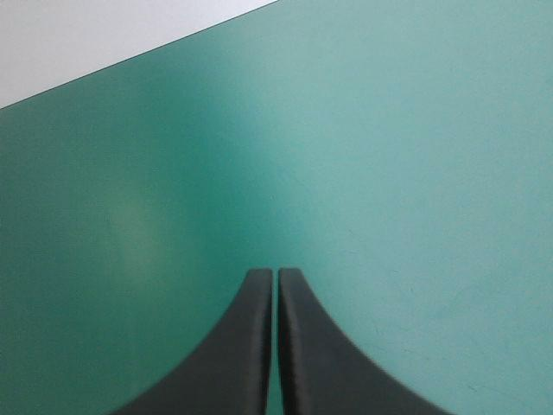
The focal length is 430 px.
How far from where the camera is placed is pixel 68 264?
51.5 centimetres

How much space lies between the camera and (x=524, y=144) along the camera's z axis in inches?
18.23

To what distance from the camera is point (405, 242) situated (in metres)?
0.44

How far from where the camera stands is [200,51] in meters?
0.62

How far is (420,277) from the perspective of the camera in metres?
0.42

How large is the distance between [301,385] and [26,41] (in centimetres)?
65.6

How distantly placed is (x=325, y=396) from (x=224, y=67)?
0.58m

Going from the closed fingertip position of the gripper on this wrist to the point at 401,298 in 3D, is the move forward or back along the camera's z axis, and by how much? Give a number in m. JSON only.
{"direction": "forward", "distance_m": 0.300}

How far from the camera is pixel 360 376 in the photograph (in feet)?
0.22

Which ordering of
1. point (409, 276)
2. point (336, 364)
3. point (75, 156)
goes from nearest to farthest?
point (336, 364) < point (409, 276) < point (75, 156)

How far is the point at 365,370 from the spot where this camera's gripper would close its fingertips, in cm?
5.1

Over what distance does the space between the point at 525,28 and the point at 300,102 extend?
0.29m

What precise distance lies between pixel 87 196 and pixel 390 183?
14.84 inches

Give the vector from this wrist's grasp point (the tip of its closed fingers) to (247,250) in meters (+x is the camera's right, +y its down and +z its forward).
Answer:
(-0.031, 0.040, 0.356)

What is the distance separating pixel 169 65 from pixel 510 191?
47.1cm

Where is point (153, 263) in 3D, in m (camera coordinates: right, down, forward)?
(-0.138, 0.089, 0.494)

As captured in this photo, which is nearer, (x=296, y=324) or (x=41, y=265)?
(x=296, y=324)

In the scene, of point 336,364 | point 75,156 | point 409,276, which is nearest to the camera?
point 336,364

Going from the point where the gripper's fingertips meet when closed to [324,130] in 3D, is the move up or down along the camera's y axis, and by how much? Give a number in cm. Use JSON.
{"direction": "up", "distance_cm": 10.1}

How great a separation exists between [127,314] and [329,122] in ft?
1.06

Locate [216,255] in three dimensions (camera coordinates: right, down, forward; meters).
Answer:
(-0.064, 0.078, 0.481)

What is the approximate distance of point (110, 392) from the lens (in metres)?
0.44

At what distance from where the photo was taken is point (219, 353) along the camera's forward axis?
76mm

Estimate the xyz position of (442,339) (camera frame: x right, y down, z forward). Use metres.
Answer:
(0.155, 0.141, 0.396)

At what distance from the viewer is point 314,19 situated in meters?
0.60

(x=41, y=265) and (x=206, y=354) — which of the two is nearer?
(x=206, y=354)
